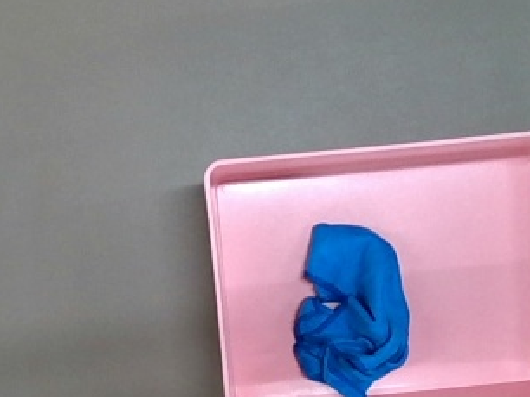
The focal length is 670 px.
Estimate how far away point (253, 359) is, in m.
0.650
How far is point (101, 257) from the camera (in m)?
0.637
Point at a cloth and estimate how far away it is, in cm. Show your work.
Pixel: (352, 326)
Edge pixels: (299, 312), (409, 318)
Apparent span = sqrt((409 - 299)**2 + (318 - 312)**2) = 110 px
Real span ~ 10.1 cm
Distance from the camera = focal length * real span / apparent span = 670 * 10.1 / 110 = 61.5 cm
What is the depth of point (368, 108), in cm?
61.3
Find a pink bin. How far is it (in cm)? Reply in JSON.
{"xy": [497, 222], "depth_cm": 62.5}
